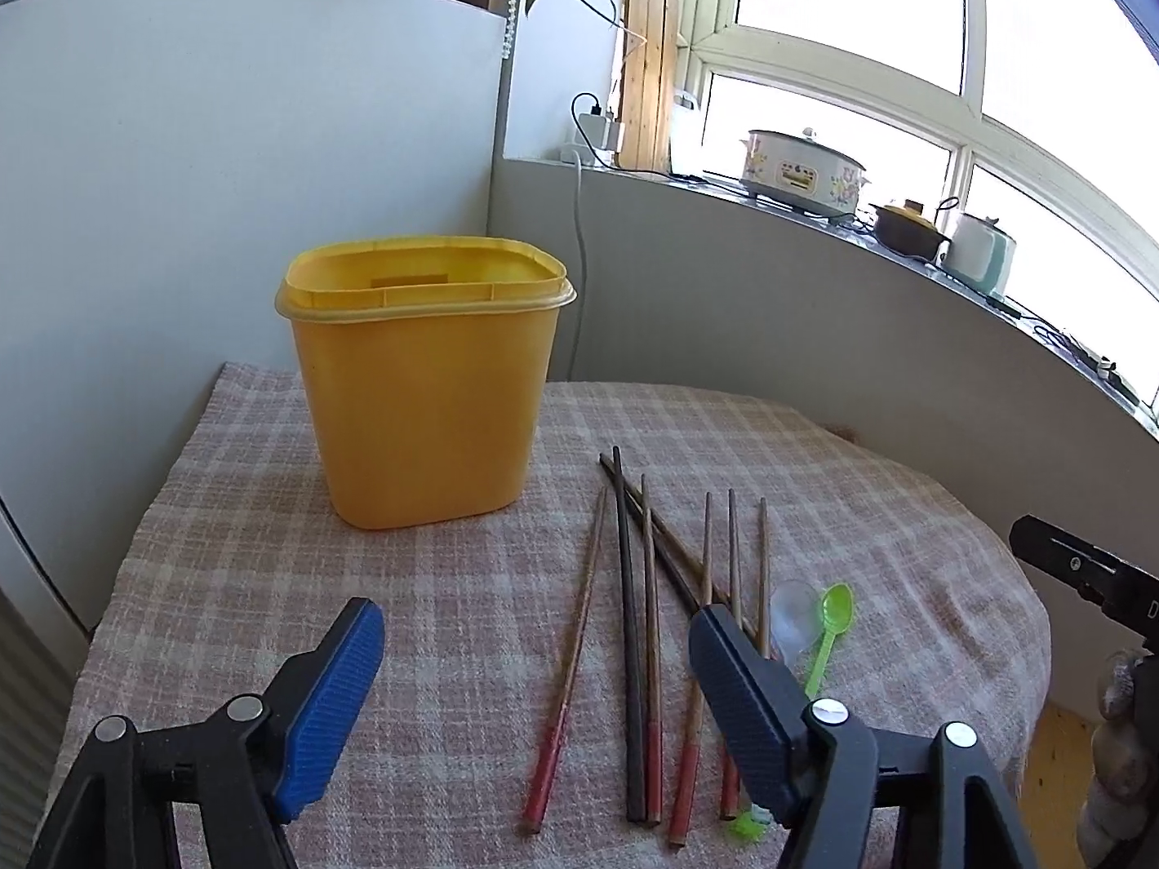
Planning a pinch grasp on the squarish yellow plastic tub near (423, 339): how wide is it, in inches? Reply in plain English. Around 4.7 inches across.
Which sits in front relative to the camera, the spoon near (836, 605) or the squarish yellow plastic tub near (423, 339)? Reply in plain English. The squarish yellow plastic tub, it seems.
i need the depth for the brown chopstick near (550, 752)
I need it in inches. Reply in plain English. Approximately 7.2 inches.
